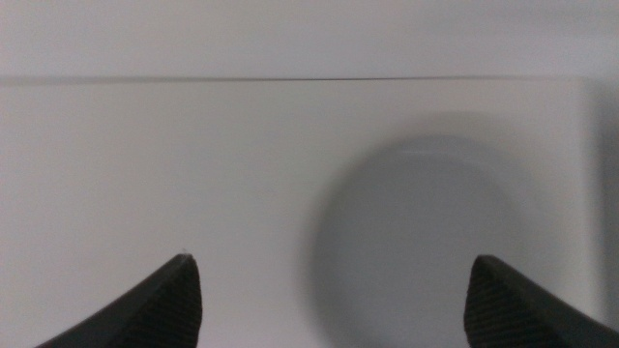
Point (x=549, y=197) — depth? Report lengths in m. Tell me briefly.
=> Point (x=549, y=197) has a depth from the camera of 0.343 meters.
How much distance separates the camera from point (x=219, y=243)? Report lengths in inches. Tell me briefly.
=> Along the camera's viewing axis, point (x=219, y=243) is 13.0 inches out.
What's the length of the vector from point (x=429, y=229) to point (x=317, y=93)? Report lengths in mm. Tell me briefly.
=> The direct distance between point (x=429, y=229) and point (x=317, y=93) works out to 140 millimeters.
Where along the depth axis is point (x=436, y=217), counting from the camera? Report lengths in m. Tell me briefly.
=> Looking through the camera, point (x=436, y=217) is about 0.338 meters away.
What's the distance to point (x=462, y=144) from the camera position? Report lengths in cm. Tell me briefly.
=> The depth of point (x=462, y=144) is 35.1 centimeters.
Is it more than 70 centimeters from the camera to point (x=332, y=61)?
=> No.
